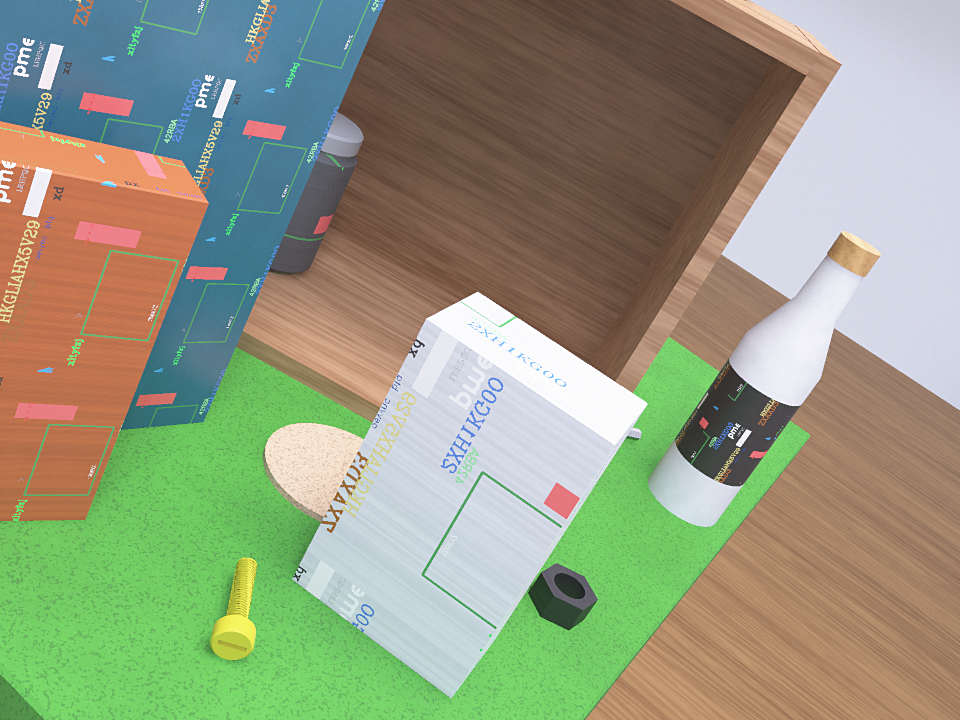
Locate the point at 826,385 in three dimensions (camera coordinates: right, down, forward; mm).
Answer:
(1351, 99, 4141)

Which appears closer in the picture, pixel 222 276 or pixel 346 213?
pixel 222 276

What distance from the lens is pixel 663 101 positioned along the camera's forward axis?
785 millimetres

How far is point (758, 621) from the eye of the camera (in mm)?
2418

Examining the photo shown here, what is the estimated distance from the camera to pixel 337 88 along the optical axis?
517mm

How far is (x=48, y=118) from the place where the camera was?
16.89 inches

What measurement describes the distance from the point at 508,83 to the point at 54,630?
52.3 cm

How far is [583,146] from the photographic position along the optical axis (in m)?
0.809

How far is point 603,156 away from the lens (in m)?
0.808

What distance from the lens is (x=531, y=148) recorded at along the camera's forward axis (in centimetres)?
81.7

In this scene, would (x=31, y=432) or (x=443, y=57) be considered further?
(x=443, y=57)

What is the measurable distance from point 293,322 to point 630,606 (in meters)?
0.293

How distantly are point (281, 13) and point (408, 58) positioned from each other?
35.3 centimetres

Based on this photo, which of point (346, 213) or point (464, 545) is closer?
point (464, 545)

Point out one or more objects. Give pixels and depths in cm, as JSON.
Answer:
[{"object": "box", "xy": [464, 487], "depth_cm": 48.1}, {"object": "bolt", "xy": [236, 625], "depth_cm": 46.4}]

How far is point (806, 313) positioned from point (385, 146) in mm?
348

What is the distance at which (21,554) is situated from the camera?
467 millimetres

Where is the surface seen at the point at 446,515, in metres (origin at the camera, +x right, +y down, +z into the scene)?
(-0.015, 0.072, 0.489)
